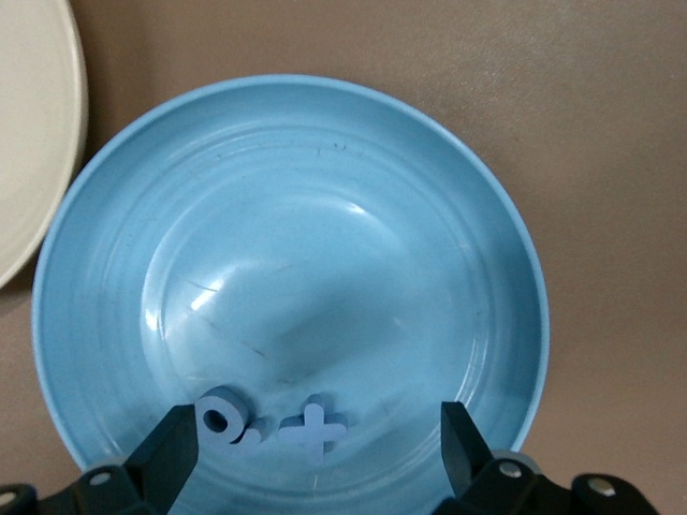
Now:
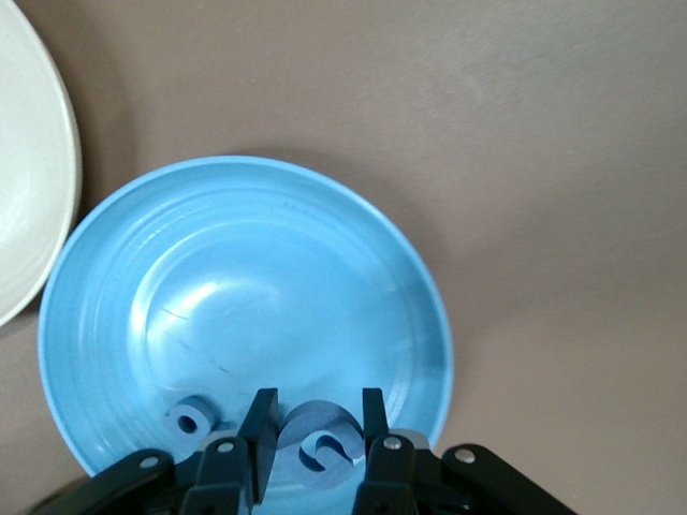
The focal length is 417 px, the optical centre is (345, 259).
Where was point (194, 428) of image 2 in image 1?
[225, 426]
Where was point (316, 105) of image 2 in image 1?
[369, 28]
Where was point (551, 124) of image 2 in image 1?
[650, 44]
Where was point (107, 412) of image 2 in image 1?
[117, 409]
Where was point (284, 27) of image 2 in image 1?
out of view
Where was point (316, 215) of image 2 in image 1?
[373, 156]
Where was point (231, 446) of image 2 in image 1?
on the gripper
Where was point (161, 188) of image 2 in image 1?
[187, 122]
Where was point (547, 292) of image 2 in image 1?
[646, 247]
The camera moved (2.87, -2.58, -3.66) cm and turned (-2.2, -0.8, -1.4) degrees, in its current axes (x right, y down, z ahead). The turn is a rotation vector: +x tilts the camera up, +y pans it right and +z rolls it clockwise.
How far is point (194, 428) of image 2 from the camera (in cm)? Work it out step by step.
In image 1: (225, 426)
Lens distortion: small
With the camera's turn undone = (225, 426) rotated by (2.2, 0.8, 1.4) degrees = (229, 404)
Shift in x = 229 − 194 = 35 px
Pixels from centre = 229 − 345 = -116 px
Depth = (focal length × move right − pixels from centre × move ahead) ÷ shift = (417 × 2.87 − (-116) × (-3.66)) ÷ 35 = (1196.79 − 424.56) ÷ 35 = 772.23 ÷ 35 = 22.1 cm
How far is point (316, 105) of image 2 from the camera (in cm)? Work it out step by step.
In image 1: (369, 28)
Lens distortion: small
With the camera's turn undone = (369, 28) rotated by (2.2, 0.8, 1.4) degrees = (381, 7)
Shift in y = 7 − 105 = -98 px
Pixels from centre = 7 − 259 = -252 px
Depth = (focal length × move down − pixels from centre × move ahead) ÷ shift = (417 × (-2.58) − (-252) × (-3.66)) ÷ (-98) = (-1075.86 − 922.32) ÷ (-98) = -1998.18 ÷ (-98) = 20.4 cm
